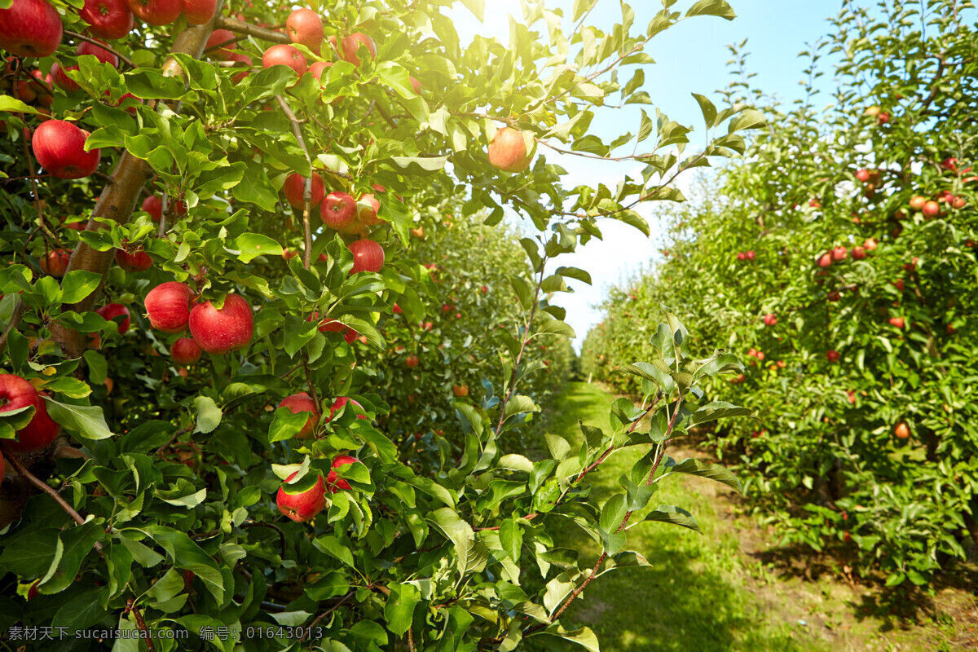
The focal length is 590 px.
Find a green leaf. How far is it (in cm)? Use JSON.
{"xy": [706, 472], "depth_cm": 65.0}
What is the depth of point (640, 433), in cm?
68.7
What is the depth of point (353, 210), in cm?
72.8
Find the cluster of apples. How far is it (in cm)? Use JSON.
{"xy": [200, 319], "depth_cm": 62.7}
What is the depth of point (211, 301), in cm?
64.0
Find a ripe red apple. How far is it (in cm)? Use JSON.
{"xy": [63, 150], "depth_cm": 68.8}
